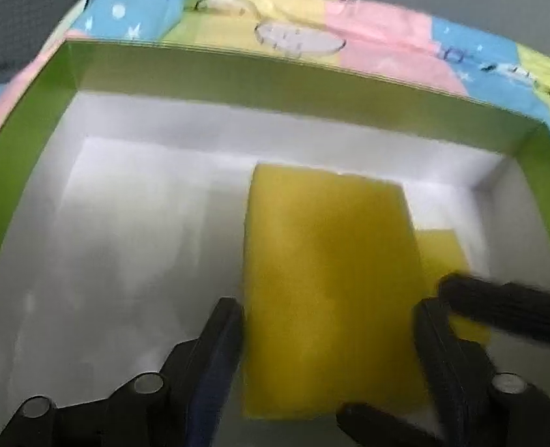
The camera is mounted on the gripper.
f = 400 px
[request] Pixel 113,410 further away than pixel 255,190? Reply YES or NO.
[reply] NO
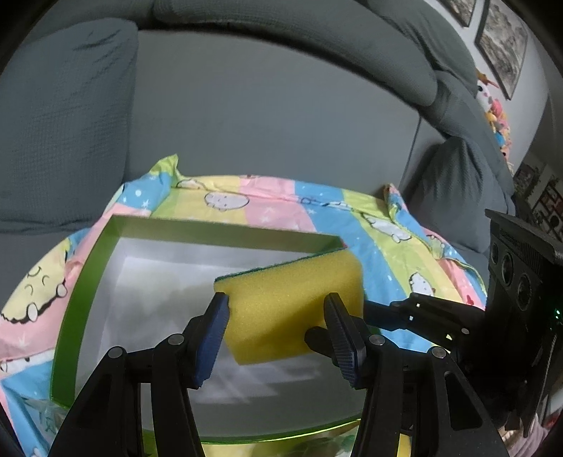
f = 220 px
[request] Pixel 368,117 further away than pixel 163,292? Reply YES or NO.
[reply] YES
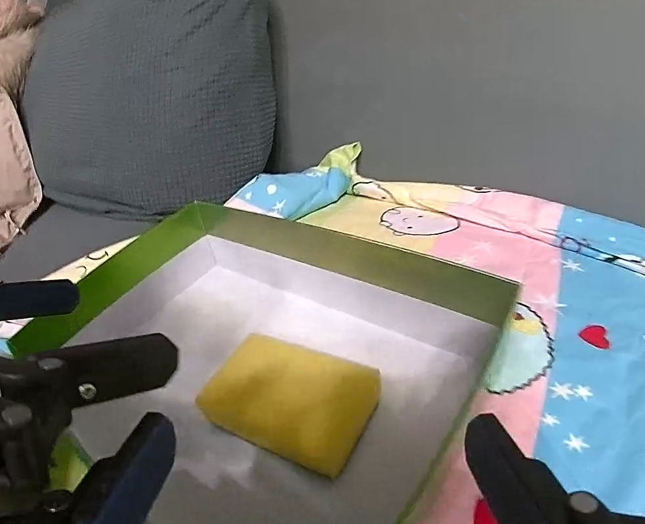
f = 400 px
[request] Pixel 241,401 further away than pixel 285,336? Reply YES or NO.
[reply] NO
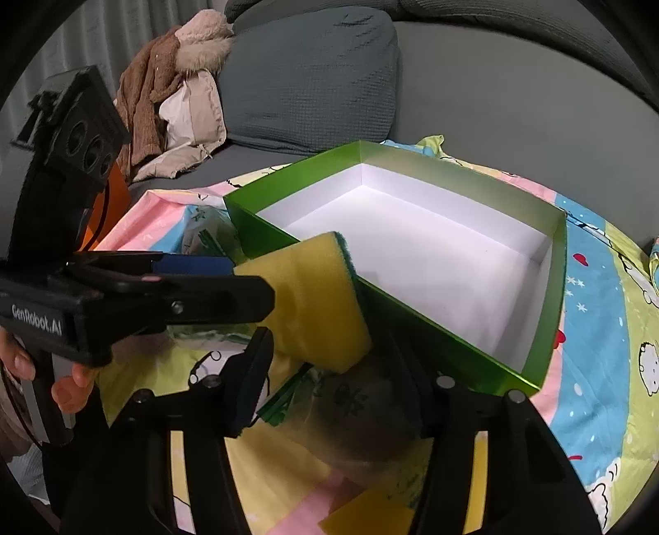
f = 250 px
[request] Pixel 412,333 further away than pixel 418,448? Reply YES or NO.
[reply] YES
